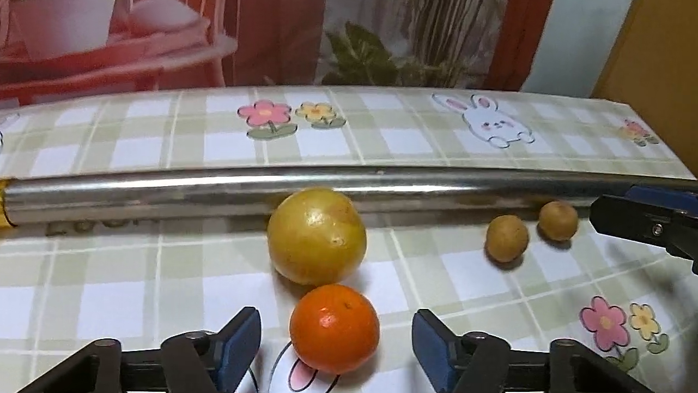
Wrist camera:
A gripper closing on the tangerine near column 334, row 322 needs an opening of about 3.4cm.
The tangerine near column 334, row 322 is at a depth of 14.6cm.
